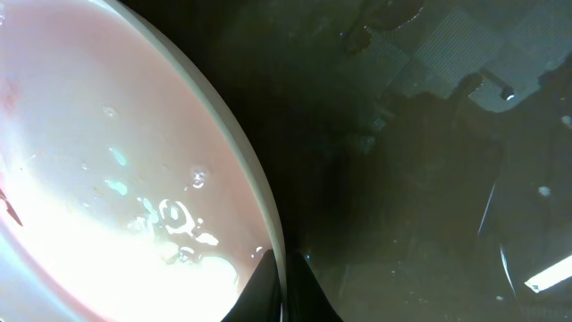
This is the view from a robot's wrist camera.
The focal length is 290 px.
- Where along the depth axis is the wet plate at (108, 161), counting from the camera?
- Roughly 108 mm.
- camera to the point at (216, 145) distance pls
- Approximately 89 mm.
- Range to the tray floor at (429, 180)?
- I'd say 75 mm.
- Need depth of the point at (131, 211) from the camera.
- Maybe 116 mm.
